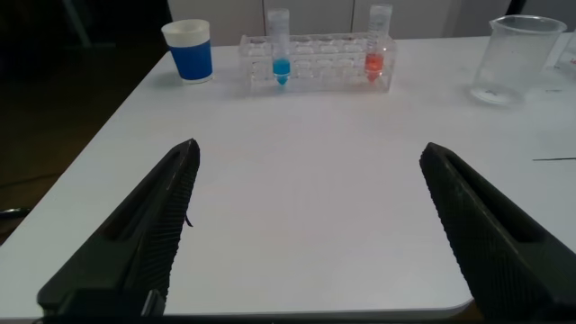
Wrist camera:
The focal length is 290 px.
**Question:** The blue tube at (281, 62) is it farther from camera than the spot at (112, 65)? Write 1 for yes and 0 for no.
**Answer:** 0

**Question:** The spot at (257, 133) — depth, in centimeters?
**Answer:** The depth is 39.6 centimeters.

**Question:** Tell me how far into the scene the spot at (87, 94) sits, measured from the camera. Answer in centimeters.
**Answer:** Roughly 221.6 centimeters.

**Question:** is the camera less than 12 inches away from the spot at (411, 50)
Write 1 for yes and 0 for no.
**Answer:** 0

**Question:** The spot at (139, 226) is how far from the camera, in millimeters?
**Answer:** About 71 millimeters from the camera.

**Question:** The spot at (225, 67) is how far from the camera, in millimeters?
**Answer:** 567 millimeters, roughly.

